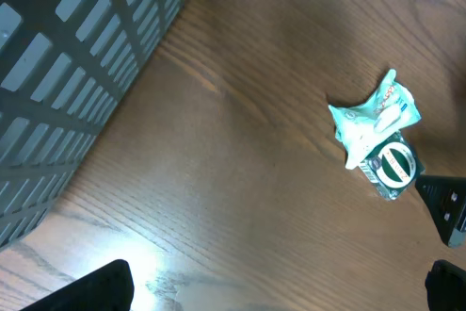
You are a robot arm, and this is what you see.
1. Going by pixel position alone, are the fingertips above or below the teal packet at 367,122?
Below
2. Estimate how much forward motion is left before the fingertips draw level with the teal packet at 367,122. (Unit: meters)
0.268 meters
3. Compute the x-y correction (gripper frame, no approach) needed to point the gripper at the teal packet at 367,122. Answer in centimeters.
Right 10.3 centimeters / down 3.2 centimeters
